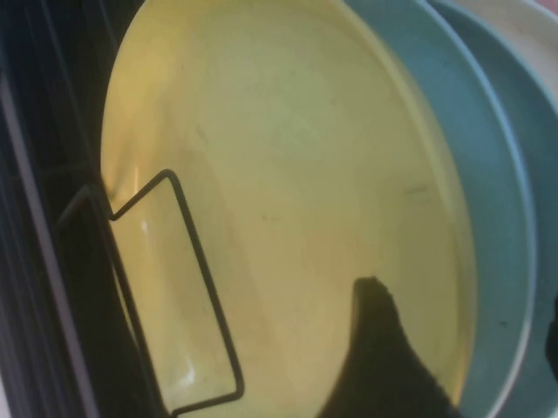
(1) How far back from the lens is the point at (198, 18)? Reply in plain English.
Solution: That's 0.183 m.
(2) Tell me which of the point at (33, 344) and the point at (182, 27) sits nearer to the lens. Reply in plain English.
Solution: That would be the point at (182, 27).
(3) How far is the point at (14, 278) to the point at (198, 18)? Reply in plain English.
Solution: It's about 0.139 m.
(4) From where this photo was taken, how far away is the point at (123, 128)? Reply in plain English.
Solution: Approximately 0.226 m.
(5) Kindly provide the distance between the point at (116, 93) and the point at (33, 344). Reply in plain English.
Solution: I get 0.114 m.
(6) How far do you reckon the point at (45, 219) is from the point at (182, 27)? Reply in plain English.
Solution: It comes to 0.088 m.
